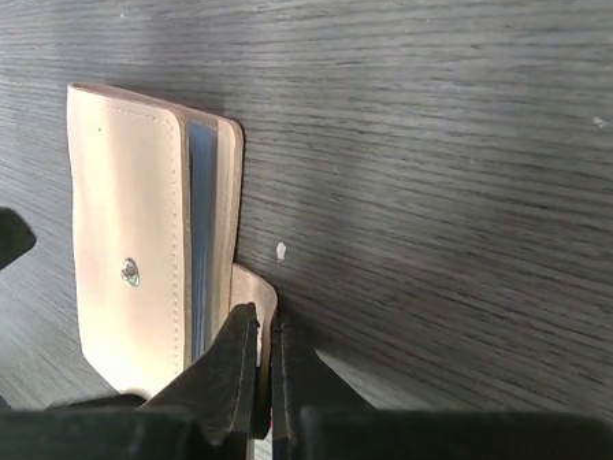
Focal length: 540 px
which one is more distant the surface at (360, 290) or the surface at (148, 43)
Answer in a sentence.
Answer:
Of the surface at (360, 290) and the surface at (148, 43), the more remote from the camera is the surface at (148, 43).
Of the surface at (121, 251) and the surface at (278, 144), is the latter farther from the camera?
Answer:
No.
The surface at (270, 108) is how far from the camera in centimetres? Answer in a sentence.
Answer:
From the viewpoint of this photo, the surface at (270, 108) is 13.8 centimetres away.
